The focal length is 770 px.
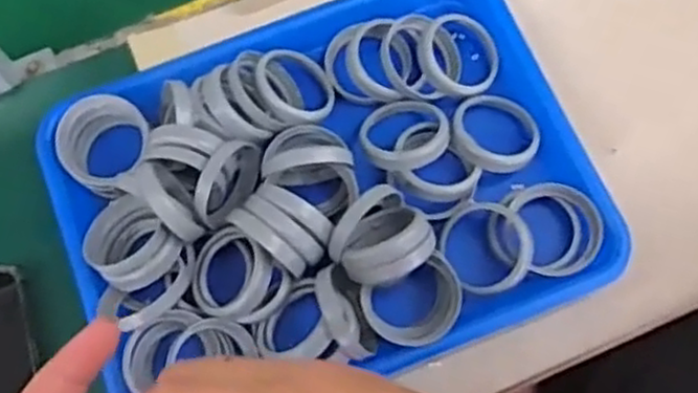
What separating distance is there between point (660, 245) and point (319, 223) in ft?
0.745

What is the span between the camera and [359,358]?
18.39 inches

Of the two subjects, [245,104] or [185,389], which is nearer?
[185,389]

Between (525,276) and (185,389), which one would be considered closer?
(185,389)

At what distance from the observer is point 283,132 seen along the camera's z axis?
507mm

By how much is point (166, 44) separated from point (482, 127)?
0.239m

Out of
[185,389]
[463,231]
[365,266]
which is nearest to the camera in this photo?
[185,389]

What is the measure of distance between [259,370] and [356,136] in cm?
28.9

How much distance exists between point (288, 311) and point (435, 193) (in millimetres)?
123

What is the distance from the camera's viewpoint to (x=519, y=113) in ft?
1.756

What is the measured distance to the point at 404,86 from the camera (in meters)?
0.538

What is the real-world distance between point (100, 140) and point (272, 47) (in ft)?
0.449

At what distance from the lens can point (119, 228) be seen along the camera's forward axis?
0.512 m

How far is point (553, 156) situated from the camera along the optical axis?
523 mm

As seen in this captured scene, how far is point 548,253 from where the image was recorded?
0.516 meters

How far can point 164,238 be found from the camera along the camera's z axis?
1.571ft

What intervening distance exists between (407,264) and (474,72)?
17.1cm

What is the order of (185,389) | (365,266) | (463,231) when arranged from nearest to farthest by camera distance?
(185,389), (365,266), (463,231)

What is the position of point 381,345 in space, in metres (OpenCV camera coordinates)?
(0.020, 0.092, 0.478)

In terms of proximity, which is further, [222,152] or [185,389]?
[222,152]

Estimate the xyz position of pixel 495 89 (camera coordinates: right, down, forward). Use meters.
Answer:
(0.103, -0.075, 0.547)

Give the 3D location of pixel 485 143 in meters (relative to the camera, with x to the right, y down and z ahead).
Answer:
(0.094, -0.037, 0.540)

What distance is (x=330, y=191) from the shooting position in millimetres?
521
